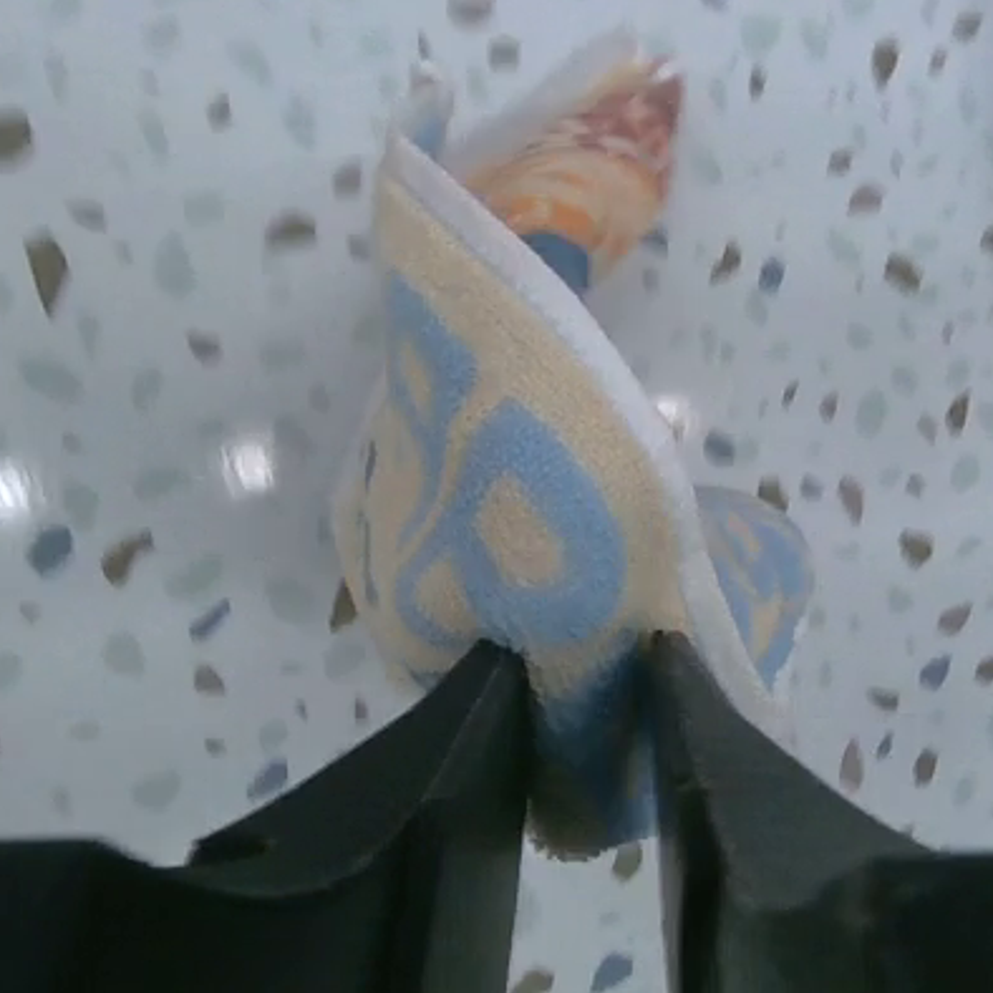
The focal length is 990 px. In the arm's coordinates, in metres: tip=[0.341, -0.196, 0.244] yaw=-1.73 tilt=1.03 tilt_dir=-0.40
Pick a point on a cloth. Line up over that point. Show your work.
Cloth: at (510, 477)
Going straight down, the gripper lands at: (589, 646)
Offset right in the picture ≈ -0.017 m
Offset up in the picture ≈ 0.023 m
Picture right, in the arm's axes = (cos(yaw), sin(yaw)) = (cos(-1.73), sin(-1.73)) = (-0.159, -0.987)
Picture up, in the arm's axes = (-sin(yaw), cos(yaw)) = (0.987, -0.159)
Move = offset right × picture right + offset up × picture up = -0.017 × (-0.159, -0.987) + 0.023 × (0.987, -0.159) = (0.025, 0.013) m
New position = tip + move = (0.341, -0.196) + (0.025, 0.013) = (0.366, -0.183) m
Distance to move = √(0.025² + 0.013²) = 0.028 m
Lined up to begin with (within 0.02 m)? 0.028 ≥ 0.02, so no
